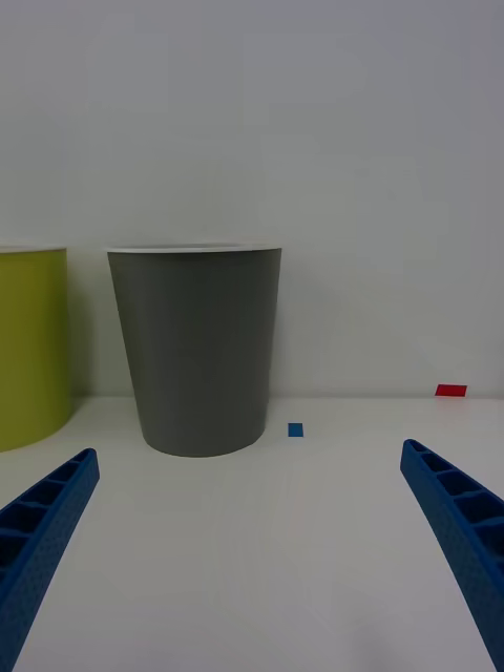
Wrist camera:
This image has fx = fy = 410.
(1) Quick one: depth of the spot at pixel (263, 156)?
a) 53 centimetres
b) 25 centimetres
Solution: a) 53 centimetres
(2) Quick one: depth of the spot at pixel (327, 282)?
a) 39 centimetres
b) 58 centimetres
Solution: b) 58 centimetres
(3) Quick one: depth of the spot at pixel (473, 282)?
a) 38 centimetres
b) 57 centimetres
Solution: b) 57 centimetres
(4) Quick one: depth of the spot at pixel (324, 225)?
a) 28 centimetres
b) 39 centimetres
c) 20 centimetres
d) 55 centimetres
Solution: d) 55 centimetres
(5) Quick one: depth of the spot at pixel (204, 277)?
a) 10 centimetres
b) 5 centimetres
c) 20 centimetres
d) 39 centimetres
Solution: d) 39 centimetres
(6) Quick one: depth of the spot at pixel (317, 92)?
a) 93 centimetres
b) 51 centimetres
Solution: b) 51 centimetres
